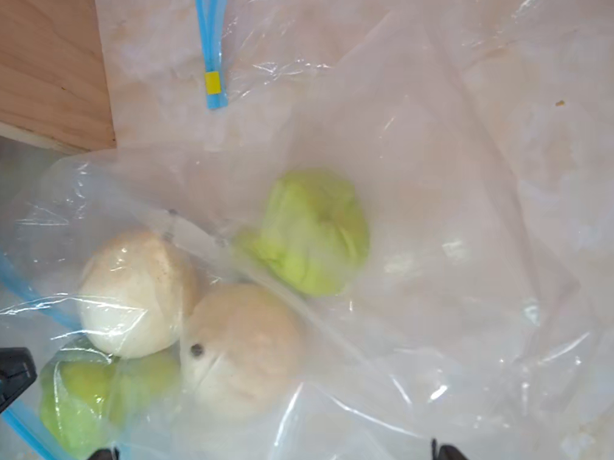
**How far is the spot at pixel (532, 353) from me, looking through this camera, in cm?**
About 26.0 centimeters

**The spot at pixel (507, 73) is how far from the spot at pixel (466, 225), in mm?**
About 91 millimeters

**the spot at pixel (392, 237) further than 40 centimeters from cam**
No

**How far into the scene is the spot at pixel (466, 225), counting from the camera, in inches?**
About 10.6 inches

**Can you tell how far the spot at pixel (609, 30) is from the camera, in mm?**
About 265 millimeters

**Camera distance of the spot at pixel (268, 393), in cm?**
About 22.7 centimeters

